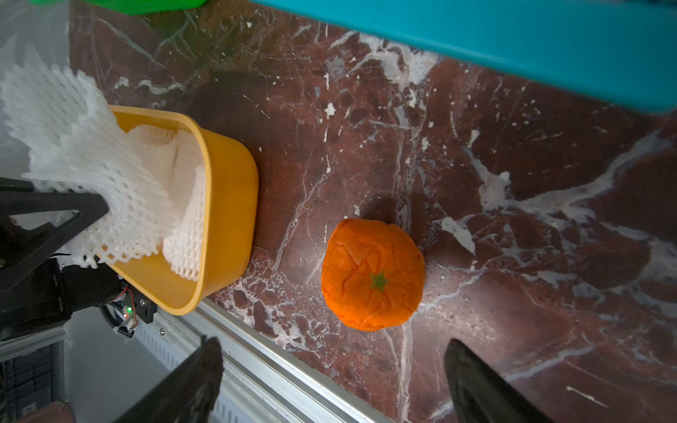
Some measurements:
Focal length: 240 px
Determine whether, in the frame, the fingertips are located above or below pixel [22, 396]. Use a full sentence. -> The fingertips appear above pixel [22, 396] in the frame.
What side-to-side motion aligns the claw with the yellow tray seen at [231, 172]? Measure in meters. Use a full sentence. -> I need to move sideways to line up with the yellow tray seen at [231, 172], and the move is 0.084 m to the left.
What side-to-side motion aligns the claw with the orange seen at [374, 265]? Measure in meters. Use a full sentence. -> I need to move sideways to line up with the orange seen at [374, 265], and the move is 0.023 m to the right.
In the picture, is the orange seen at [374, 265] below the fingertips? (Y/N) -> N.
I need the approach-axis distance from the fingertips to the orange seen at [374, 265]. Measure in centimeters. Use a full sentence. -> The fingertips would draw level with the orange seen at [374, 265] after a forward move of 4.2 cm.
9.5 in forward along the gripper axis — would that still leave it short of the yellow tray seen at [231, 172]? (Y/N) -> N.
